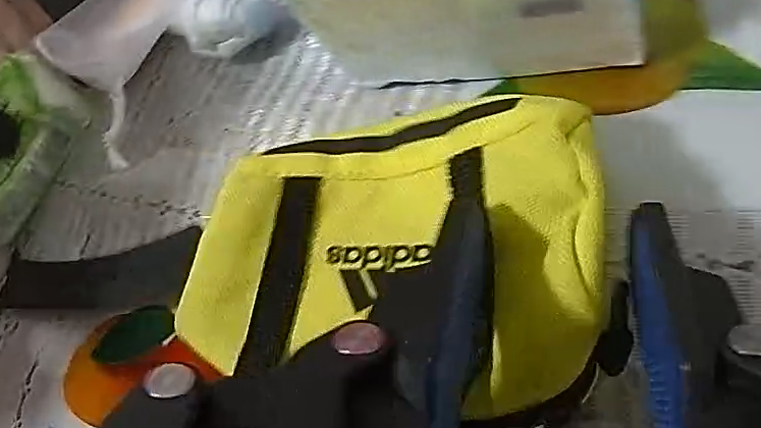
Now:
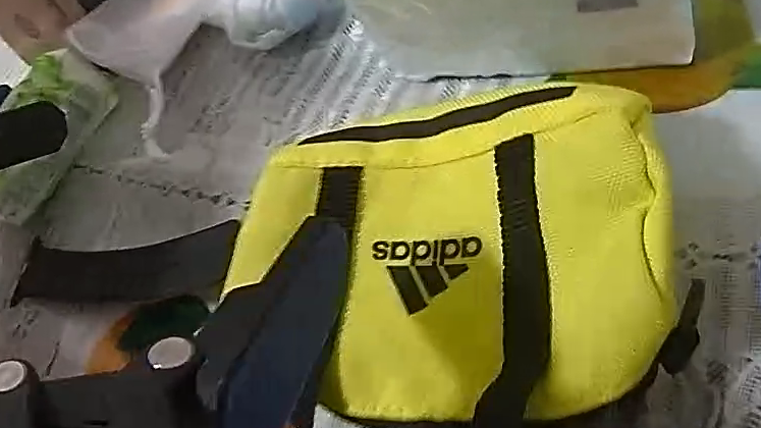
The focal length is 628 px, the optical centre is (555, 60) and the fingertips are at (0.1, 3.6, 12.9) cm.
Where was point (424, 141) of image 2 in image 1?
[381, 154]
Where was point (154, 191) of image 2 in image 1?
[126, 204]
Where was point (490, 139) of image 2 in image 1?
[443, 152]
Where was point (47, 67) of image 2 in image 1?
[17, 77]
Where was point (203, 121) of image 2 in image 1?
[169, 132]
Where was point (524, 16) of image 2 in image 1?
[471, 23]
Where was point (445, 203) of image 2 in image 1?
[398, 212]
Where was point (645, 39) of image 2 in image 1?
[591, 44]
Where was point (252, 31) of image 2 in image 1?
[212, 39]
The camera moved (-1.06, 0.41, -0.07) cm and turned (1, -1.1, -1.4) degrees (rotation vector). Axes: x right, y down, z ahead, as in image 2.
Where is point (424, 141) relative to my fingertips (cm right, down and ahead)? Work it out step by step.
Same point in image 1: (381, 154)
Lens distortion: too large to triangulate
Depth by eye ≈ 14.4 cm
Right of the camera = (x - centre x) × depth / focal length = (424 - 555) × 14.4 / 628 = -3.0 cm
Down from the camera = (y - centre y) × depth / focal length = (141 - 60) × 14.4 / 628 = 1.9 cm
Offset = (right, down, depth) - fingertips = (-3.0, 1.9, 14.4) - (0.1, 3.6, 12.9) = (-3.1, -1.7, 1.5) cm
Between the fingers? no
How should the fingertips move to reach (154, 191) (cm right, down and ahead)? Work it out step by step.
Same point in image 1: (126, 204)
Lens distortion: too large to triangulate
Depth by eye ≈ 17.9 cm
Right of the camera ≈ -13.7 cm
Down from the camera ≈ 4.5 cm
Offset = (right, down, depth) - fingertips = (-13.7, 4.5, 17.9) - (0.1, 3.6, 12.9) = (-13.8, 0.9, 5.0) cm
Between the fingers? no
